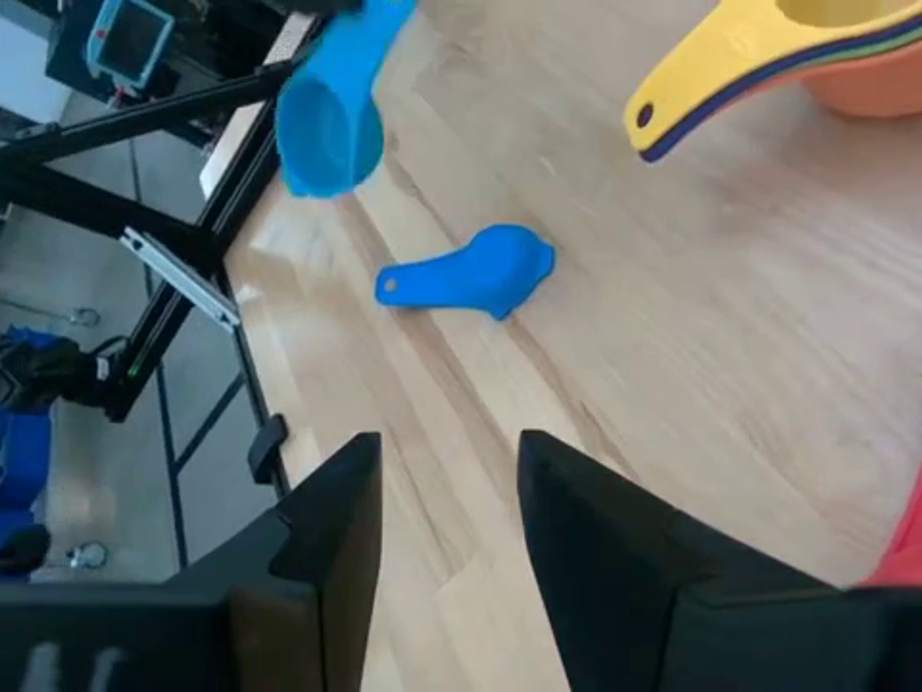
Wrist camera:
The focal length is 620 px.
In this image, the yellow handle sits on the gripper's right.
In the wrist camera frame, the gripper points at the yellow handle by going up.
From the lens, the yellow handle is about two hundred thirty-one millimetres away.
